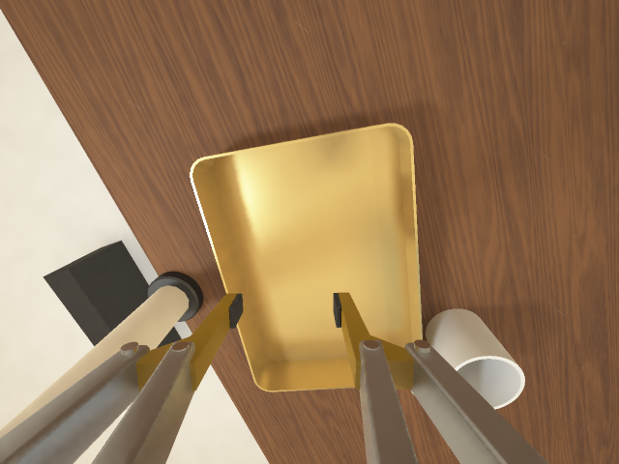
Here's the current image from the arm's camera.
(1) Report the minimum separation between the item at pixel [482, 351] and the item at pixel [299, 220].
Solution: 19 mm
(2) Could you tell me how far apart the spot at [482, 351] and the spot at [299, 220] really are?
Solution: 297 mm
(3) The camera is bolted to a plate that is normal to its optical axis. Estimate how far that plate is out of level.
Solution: 21 degrees
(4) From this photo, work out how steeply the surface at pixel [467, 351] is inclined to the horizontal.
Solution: 89 degrees
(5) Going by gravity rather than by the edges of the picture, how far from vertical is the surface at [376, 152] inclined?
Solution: 90 degrees
